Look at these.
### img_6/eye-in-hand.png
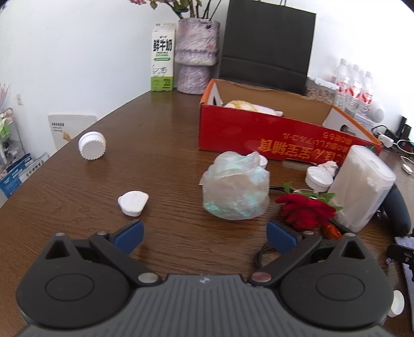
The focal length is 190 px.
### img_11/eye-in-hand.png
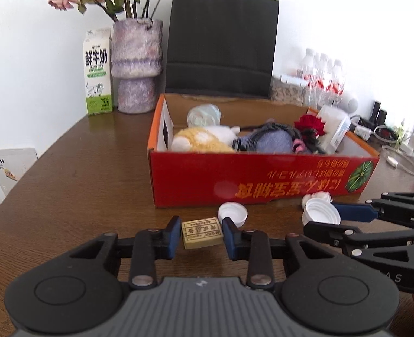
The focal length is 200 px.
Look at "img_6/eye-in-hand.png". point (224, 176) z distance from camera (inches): 6.0
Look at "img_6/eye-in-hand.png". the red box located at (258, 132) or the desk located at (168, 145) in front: red box
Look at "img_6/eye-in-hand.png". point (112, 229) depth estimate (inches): 6.3
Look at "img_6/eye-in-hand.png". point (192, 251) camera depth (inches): 6.0
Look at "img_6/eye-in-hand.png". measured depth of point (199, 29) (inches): 16.7
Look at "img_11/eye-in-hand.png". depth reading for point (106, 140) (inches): 13.5
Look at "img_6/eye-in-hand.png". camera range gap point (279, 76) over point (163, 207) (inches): 11.1
